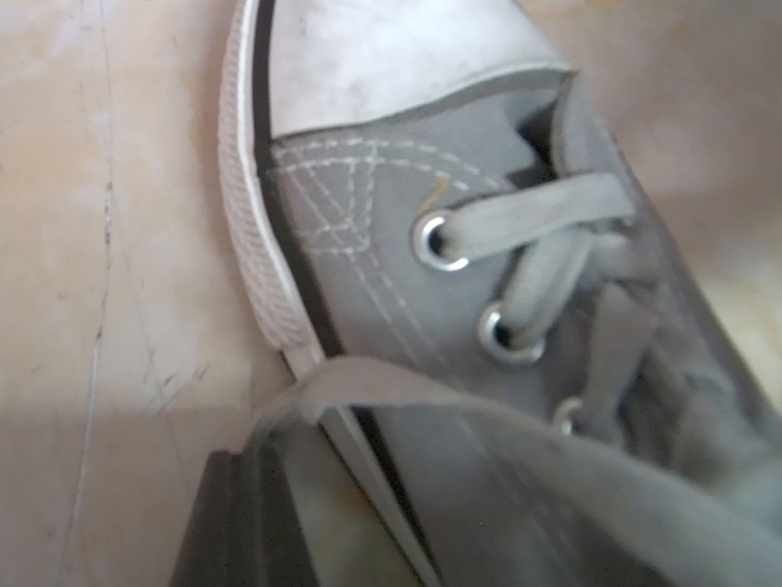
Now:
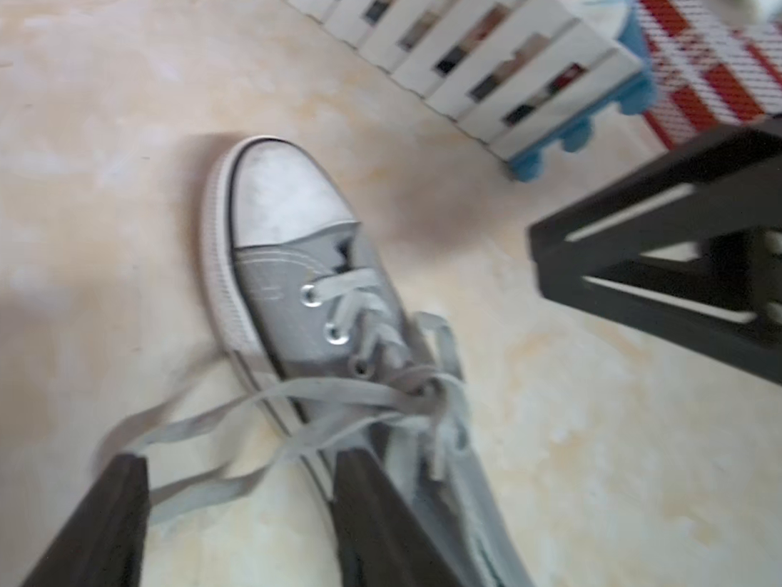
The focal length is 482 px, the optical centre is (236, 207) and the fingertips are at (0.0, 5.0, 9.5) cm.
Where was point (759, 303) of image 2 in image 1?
out of view
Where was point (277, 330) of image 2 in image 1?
[351, 318]
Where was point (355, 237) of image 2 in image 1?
[565, 103]
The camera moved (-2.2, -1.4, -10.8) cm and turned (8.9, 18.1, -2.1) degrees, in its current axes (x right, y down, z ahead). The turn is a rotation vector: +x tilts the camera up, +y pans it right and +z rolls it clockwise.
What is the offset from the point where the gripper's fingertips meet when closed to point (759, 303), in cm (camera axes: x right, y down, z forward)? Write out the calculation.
In image 1: out of view, so can't triangulate
Depth ≈ 16.2 cm
Right of the camera ≈ 17.7 cm
Down from the camera ≈ 3.0 cm
From the fingertips = (right, down, depth) − fingertips = (17.7, 3.0, 16.2) − (0.0, 5.0, 9.5) = (17.7, -2.0, 6.7) cm
Between the fingers? no
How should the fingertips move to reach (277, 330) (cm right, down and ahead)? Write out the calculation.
In image 1: (351, 318)
Lens distortion: small
Without the rotation = (351, 318) rotated by (-8.9, -18.1, 2.1) degrees = (192, 399)
Shift in x = 192 − 277 = -85 px
Pixels from centre = 192 − 236 = -44 px
Depth = (focal length × move right − pixels from centre × move ahead) ÷ shift = (482 × (-2.2) − (-44) × (-10.8)) ÷ (-85) = (-1060.4 − 475.2) ÷ (-85) = -1535.6 ÷ (-85) = 18.1 cm
Right of the camera ≈ 1.5 cm
Down from the camera ≈ 4.3 cm
From the fingertips = (right, down, depth) − fingertips = (1.5, 4.3, 18.1) − (0.0, 5.0, 9.5) = (1.5, -0.7, 8.6) cm
Between the fingers? no
